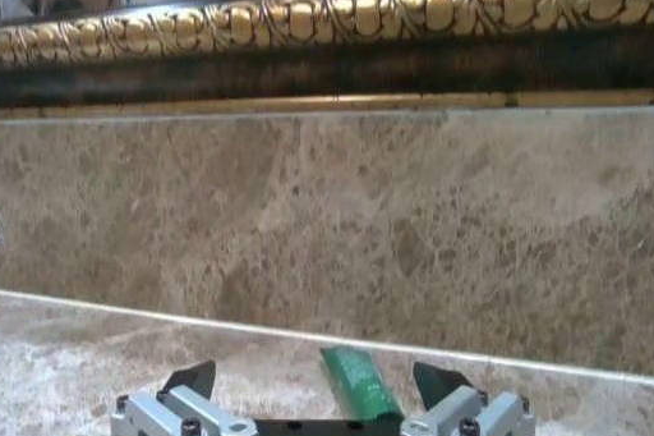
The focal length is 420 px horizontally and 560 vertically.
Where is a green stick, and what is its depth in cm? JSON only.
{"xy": [358, 382], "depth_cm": 23.4}
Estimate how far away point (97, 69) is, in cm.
30.5
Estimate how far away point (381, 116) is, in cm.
26.2
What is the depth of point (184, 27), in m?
0.272
